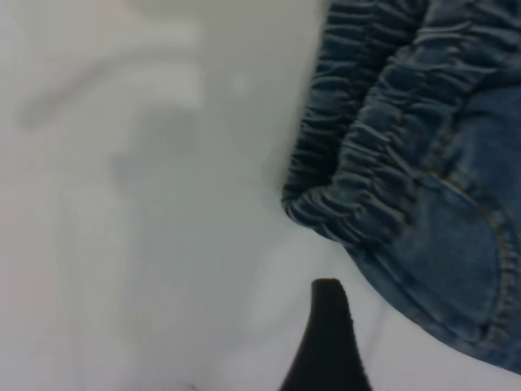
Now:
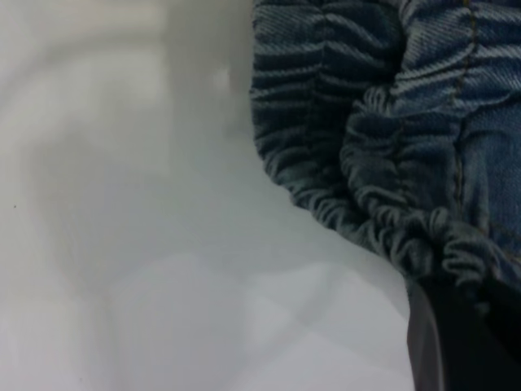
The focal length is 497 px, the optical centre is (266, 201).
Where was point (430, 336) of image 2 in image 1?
on the gripper
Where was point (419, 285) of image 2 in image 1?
on the gripper
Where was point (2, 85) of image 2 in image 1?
out of view
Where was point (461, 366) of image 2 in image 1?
on the gripper
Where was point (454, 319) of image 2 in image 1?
on the gripper
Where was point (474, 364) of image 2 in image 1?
on the gripper
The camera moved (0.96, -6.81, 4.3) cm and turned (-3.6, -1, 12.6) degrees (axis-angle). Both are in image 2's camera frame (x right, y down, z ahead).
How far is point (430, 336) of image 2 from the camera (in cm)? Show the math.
In image 1: it moves with the camera, so can't triangulate
Depth by eye ≈ 10.0 cm
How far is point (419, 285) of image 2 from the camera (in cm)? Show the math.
In image 1: it moves with the camera, so can't triangulate
Depth by eye ≈ 12.1 cm
